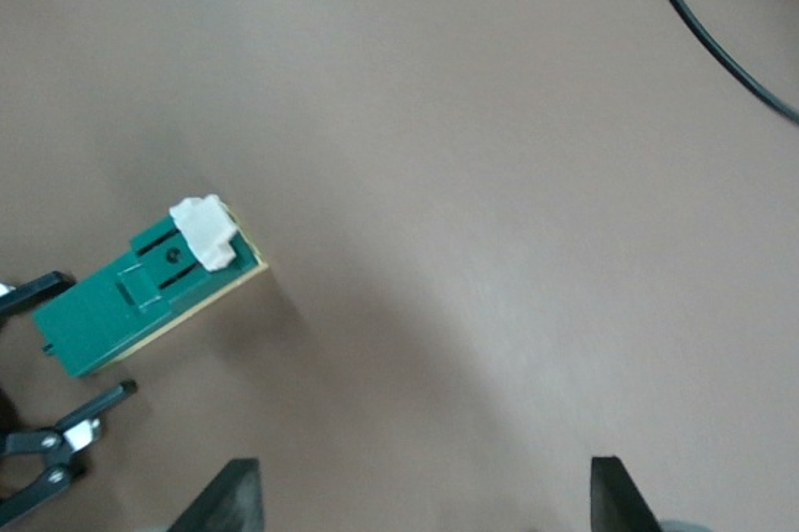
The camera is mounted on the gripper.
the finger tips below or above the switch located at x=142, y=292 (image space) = below
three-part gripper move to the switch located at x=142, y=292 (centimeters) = 17 to the left, 3 up, 16 forward
